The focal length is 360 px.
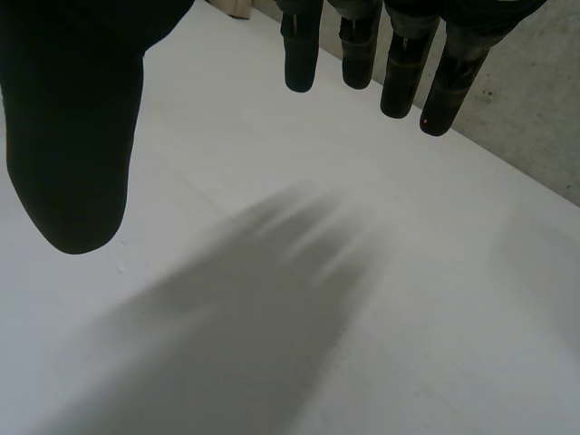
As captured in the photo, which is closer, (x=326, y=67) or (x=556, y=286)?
(x=556, y=286)

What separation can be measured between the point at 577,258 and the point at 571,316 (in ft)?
0.449

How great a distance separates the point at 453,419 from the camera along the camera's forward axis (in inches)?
7.06

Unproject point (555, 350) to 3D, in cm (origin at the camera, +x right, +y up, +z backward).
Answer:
(19.1, -9.7, -25.2)

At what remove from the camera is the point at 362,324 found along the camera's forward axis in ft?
0.673

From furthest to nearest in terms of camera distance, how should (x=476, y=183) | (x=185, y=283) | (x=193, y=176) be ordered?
(x=476, y=183) → (x=193, y=176) → (x=185, y=283)

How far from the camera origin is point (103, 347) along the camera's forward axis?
14.6 cm

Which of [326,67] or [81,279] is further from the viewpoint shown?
[326,67]

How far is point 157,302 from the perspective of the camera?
170 millimetres

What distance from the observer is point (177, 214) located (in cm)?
21.6

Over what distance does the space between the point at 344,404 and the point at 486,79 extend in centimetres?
60.5

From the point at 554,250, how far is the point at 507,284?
142mm

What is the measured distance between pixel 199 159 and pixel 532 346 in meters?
0.270

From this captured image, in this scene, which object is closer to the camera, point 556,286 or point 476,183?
point 556,286

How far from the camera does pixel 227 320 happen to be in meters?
0.176

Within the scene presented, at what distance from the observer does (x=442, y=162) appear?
0.465m

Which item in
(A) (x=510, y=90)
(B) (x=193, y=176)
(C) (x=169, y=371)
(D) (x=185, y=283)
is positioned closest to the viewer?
(C) (x=169, y=371)

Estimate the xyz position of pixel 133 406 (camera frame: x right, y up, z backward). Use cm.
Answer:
(-5.9, -7.4, -13.5)

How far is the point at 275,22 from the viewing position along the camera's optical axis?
74.1 centimetres

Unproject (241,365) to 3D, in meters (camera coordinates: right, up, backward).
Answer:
(-0.021, -0.069, -0.162)

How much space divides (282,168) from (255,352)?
0.165 m

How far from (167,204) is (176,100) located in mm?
140

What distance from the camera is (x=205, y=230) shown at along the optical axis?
0.703 feet
